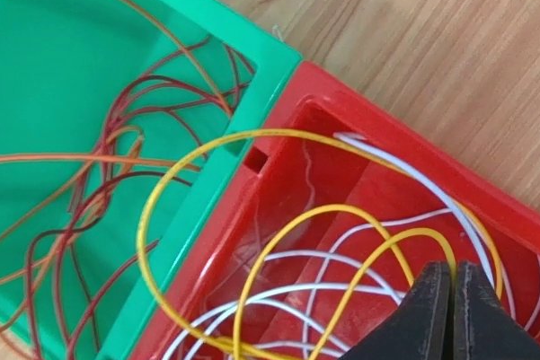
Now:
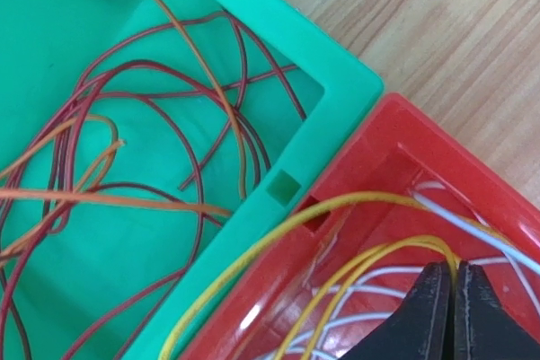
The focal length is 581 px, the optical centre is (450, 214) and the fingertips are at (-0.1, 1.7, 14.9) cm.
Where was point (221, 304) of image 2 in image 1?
[193, 247]
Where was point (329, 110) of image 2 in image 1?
[259, 83]
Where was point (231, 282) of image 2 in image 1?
[200, 229]
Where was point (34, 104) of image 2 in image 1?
[86, 123]
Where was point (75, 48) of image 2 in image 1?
[113, 77]
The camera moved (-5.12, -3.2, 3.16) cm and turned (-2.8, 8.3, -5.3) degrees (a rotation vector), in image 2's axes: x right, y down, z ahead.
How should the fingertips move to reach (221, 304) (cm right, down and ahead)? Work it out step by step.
Same point in image 1: (193, 247)
Lens distortion: small
With the camera's turn undone = (193, 247) rotated by (2.8, -8.3, 5.3) degrees = (84, 190)
Disparity in x = 84 - 221 = -137 px
Pixels from centre = 84 - 450 = -366 px
Depth = (focal length * move right - pixels from centre * move ahead) / disparity = (581 * (-5.12) - (-366) * 3.16) / (-137) = (-2974.72 - (-1156.56)) / (-137) = -1818.16 / (-137) = 13.3 cm
Right of the camera = (x - centre x) * depth / focal length = (221 - 450) * 13.3 / 581 = -5.2 cm
Down from the camera = (y - centre y) * depth / focal length = (304 - 214) * 13.3 / 581 = 2.1 cm
Offset = (right, down, depth) - fingertips = (-5.2, 2.1, 13.3) - (-0.1, 1.7, 14.9) = (-5.1, 0.4, -1.6) cm
Between the fingers? no
